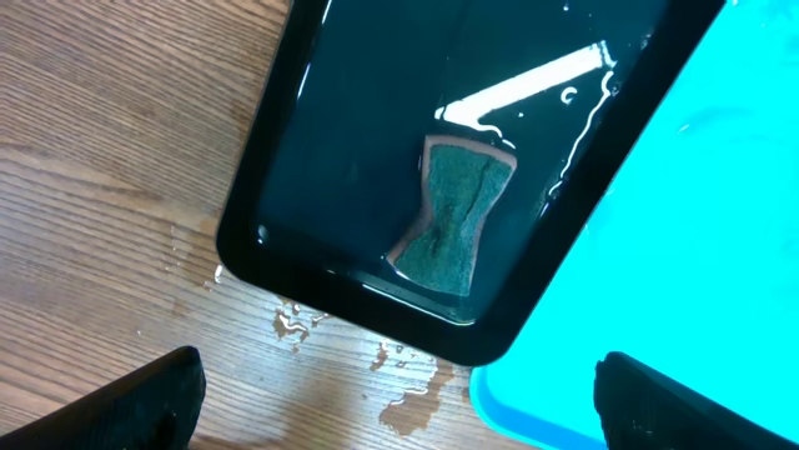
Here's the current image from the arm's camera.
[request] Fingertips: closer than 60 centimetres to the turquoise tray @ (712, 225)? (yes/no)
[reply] yes
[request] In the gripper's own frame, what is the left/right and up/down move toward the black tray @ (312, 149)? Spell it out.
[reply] left five centimetres, up one centimetre
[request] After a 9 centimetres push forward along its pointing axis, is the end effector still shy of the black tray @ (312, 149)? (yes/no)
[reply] yes
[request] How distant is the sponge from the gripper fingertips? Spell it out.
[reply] fifteen centimetres
